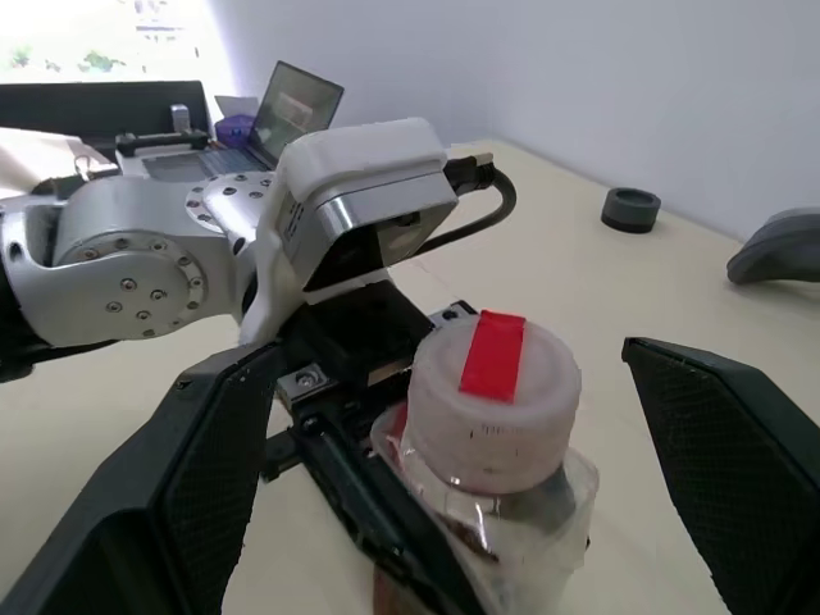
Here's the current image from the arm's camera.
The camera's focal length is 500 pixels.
Determine whether the red strip at (x=491, y=368) is narrower than 2.6 centimetres. Answer yes or no.
Answer:
Yes.
How far does the red strip at (x=491, y=368) lie from the point of view of this shot (cm)?
Answer:
11.3 centimetres.
